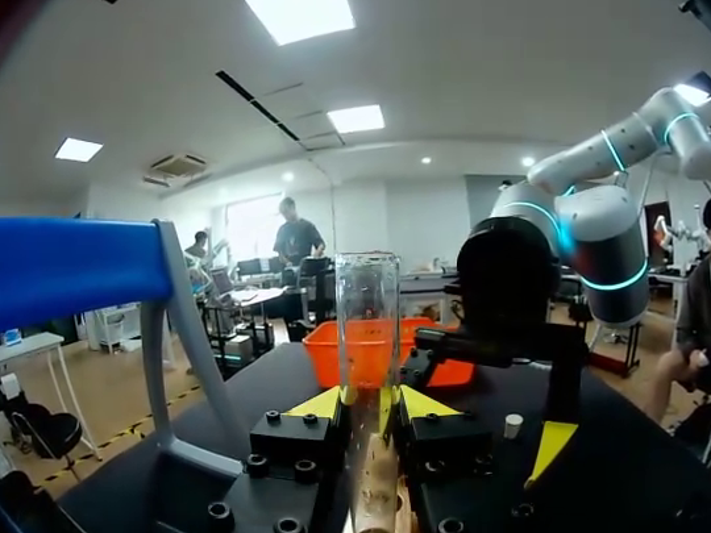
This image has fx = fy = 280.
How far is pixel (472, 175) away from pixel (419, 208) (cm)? It's about 129.3 centimeters.
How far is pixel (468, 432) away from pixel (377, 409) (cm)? It's about 3.1 centimeters.
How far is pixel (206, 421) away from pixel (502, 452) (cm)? It's about 40.3 centimeters.
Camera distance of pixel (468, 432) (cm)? About 6.4 centimeters.
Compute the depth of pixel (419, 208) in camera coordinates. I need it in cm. Somewhere near 512.1 centimeters.
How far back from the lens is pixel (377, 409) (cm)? Depth: 8.3 centimeters.
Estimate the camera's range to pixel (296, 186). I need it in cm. Looks like 525.0 centimeters.
